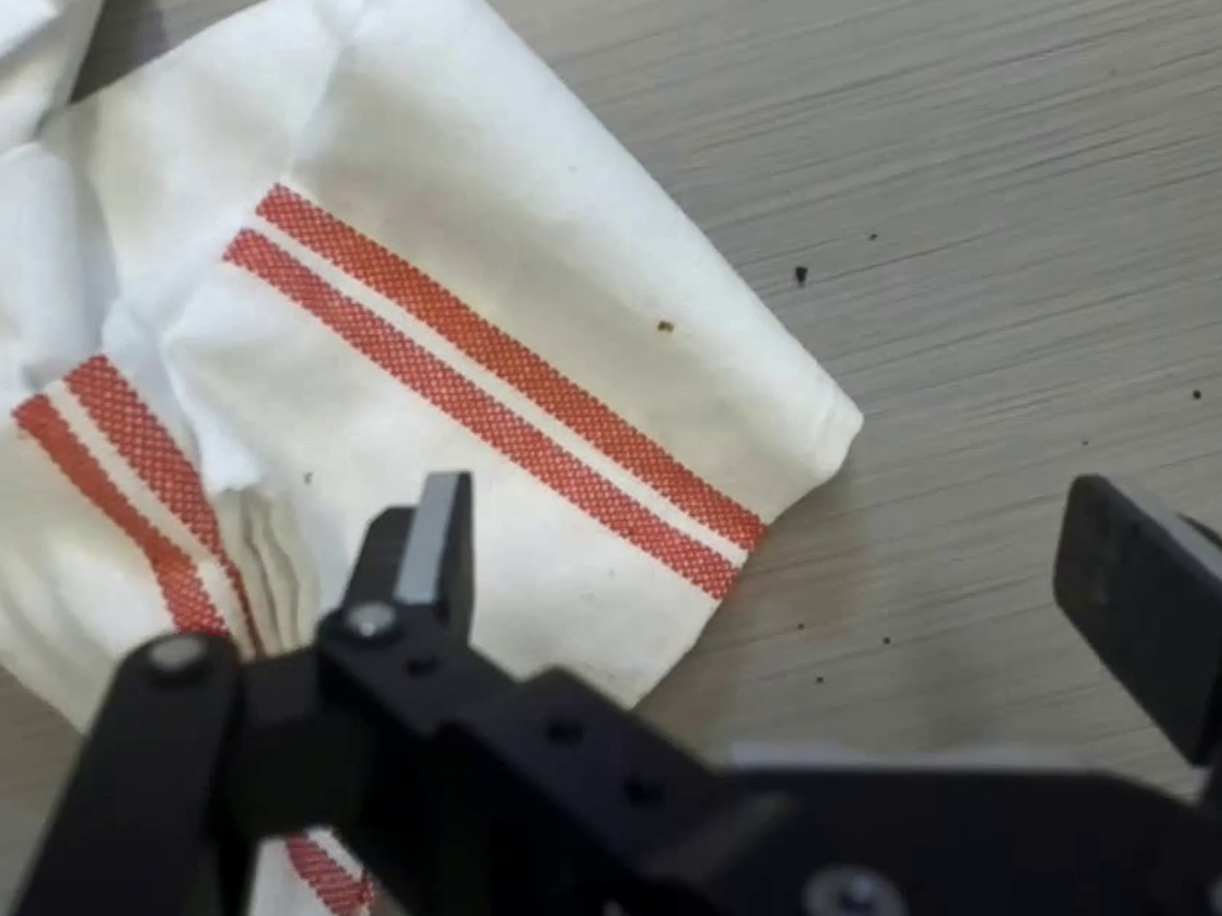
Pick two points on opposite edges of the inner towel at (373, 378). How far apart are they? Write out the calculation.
Real size: about 17.7 cm
Edges: (35, 693), (622, 147)
Size in pixels = sqrt((622 - 35)^2 + (693 - 147)^2) = 802 px
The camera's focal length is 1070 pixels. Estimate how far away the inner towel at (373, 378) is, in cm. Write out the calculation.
Depth = focal length * real size / size in pixels = 1070 * 17.7 / 802 = 23.6 cm
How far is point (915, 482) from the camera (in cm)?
26.1
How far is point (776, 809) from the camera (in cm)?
8.0
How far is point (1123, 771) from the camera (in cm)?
27.2
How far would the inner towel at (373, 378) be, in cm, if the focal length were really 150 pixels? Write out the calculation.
Depth = focal length * real size / size in pixels = 150 * 17.7 / 802 = 3.3 cm
